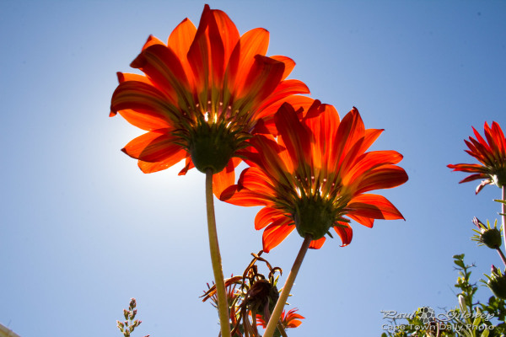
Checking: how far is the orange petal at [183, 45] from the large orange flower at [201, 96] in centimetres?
approximately 2.1 cm
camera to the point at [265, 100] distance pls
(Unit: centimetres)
approximately 20.1 cm
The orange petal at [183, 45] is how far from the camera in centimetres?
approximately 19.8 cm
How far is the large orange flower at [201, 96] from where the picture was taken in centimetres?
approximately 19.7 cm
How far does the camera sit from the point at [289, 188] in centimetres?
approximately 20.3 cm
